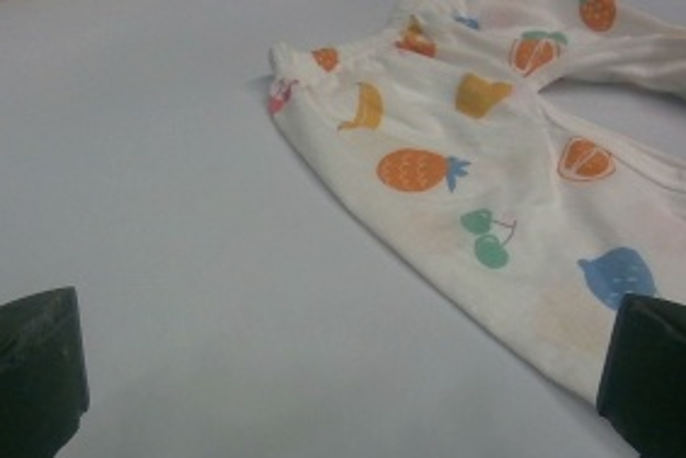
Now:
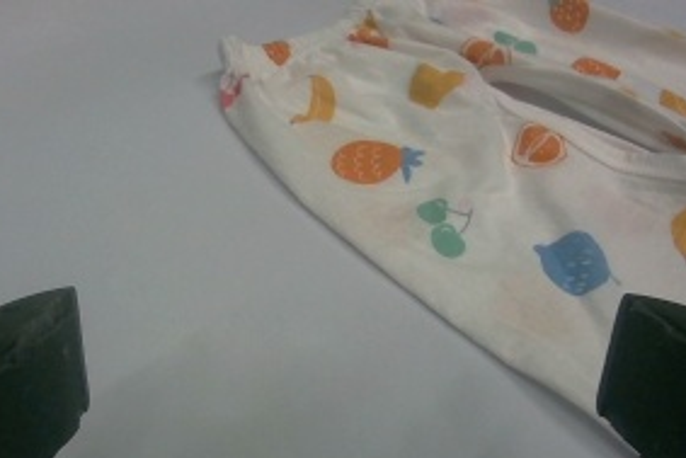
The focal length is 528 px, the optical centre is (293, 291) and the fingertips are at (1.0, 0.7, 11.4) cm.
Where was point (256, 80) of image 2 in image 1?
[305, 86]
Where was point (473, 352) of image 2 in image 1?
[514, 363]
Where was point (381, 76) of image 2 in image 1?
[428, 85]
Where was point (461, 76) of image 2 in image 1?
[509, 87]
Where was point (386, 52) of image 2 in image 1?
[433, 60]
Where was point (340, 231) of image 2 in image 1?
[384, 238]
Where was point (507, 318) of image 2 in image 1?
[548, 331]
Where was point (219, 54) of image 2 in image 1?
[269, 61]
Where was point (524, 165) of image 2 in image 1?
[571, 179]
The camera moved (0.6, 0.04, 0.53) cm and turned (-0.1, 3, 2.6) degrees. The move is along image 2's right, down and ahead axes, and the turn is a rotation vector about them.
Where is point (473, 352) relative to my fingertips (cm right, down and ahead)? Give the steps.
Match in image 1: (514, 363)
Lens distortion: small
With the camera's turn undone = (514, 363) rotated by (0.1, -3, -2.6) degrees = (485, 351)
Disparity in x = 485 - 473 = 12 px
Pixels from centre = 485 - 293 = 192 px
Depth = (focal length × move right - pixels from centre × move ahead) / disparity = (528 × 0.6 - 192 × 0.53) / 12 = (316.8 - 101.76) / 12 = 215.04 / 12 = 17.9 cm
Right of the camera = (x - centre x) × depth / focal length = (473 - 293) × 17.9 / 528 = 6.1 cm
Down from the camera = (y - centre y) × depth / focal length = (352 - 291) × 17.9 / 528 = 2.1 cm
Offset = (right, down, depth) - fingertips = (6.1, 2.1, 17.9) - (1.0, 0.7, 11.4) = (5.1, 1.4, 6.5) cm
Would closing now pinch that exact spot? no
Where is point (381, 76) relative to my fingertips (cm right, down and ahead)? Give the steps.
Match in image 1: (428, 85)
Lens distortion: small
With the camera's turn undone = (428, 85) rotated by (0.1, -3, -2.6) degrees = (390, 81)
Disparity in x = 390 - 381 = 9 px, too small to triangulate
Depth ≈ 27.5 cm
Right of the camera = (x - centre x) × depth / focal length = (381 - 293) × 27.5 / 528 = 4.6 cm
Down from the camera = (y - centre y) × depth / focal length = (76 - 291) × 27.5 / 528 = -11.2 cm
Offset = (right, down, depth) - fingertips = (4.6, -11.2, 27.5) - (1.0, 0.7, 11.4) = (3.6, -11.9, 16.1) cm
Would closing now pinch that exact spot? no
